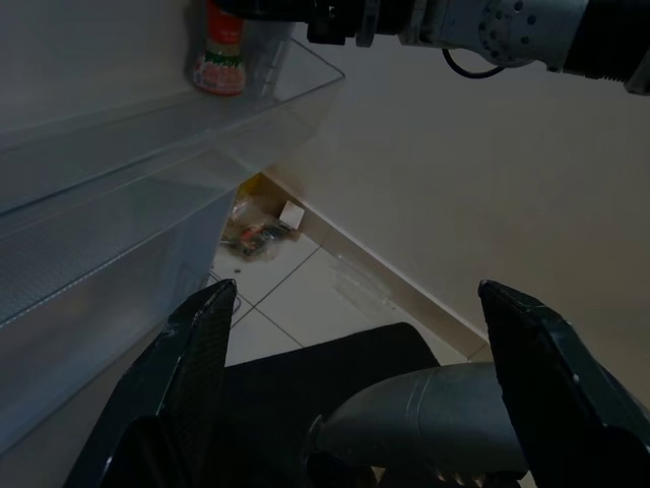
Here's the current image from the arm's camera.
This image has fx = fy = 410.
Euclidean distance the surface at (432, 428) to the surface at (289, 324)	719 mm
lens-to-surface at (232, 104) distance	357 mm
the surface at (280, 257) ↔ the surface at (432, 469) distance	872 mm
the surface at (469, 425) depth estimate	336 mm
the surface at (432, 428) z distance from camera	358 mm
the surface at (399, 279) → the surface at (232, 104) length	969 mm
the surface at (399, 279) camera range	1246 mm
